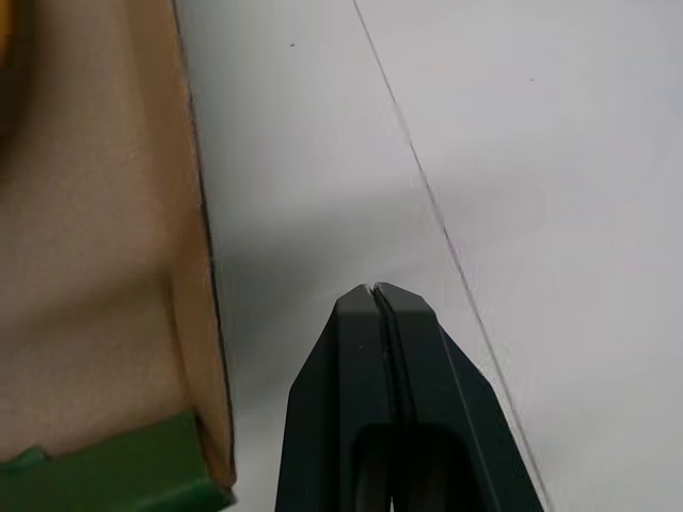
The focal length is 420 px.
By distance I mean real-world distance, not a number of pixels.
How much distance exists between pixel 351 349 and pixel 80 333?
0.282ft

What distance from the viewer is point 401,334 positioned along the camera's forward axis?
70 millimetres

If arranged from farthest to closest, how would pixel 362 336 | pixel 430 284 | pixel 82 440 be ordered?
pixel 430 284
pixel 82 440
pixel 362 336

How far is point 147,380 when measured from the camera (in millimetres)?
113

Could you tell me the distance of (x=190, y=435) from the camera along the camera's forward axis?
0.327 feet

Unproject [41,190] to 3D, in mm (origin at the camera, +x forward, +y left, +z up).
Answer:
(116, 85, 19)

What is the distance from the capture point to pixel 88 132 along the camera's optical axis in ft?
0.402

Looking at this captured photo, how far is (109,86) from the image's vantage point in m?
0.126

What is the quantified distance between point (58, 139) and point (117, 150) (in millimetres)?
16

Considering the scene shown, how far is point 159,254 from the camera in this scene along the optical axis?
0.394 ft

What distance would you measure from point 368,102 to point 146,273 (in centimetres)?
9.1

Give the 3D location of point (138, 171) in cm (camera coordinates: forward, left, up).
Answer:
(12.3, 6.1, 2.6)

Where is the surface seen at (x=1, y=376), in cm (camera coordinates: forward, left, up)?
(10.5, 8.7, -3.0)

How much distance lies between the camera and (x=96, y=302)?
114 millimetres

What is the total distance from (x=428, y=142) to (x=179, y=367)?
0.111 metres

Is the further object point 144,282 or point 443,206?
point 443,206

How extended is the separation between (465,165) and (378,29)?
2.32 inches

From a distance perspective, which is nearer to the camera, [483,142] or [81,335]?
[81,335]

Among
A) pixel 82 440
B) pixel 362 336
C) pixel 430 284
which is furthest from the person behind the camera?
pixel 430 284

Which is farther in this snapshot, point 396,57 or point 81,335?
point 396,57

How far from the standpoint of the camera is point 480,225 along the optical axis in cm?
15.4

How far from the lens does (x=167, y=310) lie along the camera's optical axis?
0.388 ft
